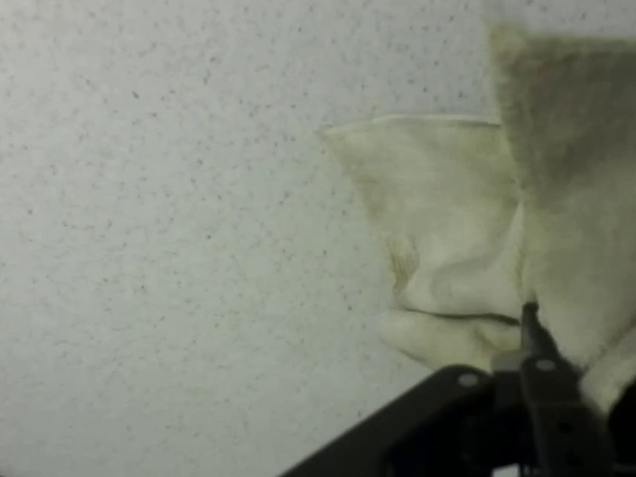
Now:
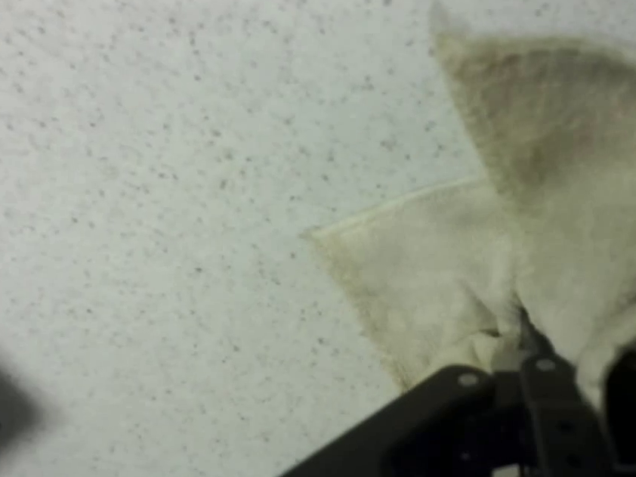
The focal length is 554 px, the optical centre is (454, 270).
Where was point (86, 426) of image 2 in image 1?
out of view
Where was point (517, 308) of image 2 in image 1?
moved
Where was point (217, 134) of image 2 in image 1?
out of view
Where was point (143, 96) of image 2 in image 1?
out of view
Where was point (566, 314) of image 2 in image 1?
moved
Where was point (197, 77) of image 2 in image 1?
out of view
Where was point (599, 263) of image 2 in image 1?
moved
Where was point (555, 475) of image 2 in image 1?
on the gripper
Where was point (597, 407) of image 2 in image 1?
on the gripper
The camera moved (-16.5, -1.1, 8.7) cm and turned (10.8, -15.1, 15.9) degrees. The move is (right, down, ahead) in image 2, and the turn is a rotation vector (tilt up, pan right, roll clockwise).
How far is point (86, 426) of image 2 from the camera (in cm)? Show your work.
In image 1: out of view, so can't triangulate
Depth by eye ≈ 24.8 cm
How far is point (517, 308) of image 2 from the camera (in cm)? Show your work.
In image 1: it moved, so can't triangulate
Depth by eye ≈ 16.3 cm
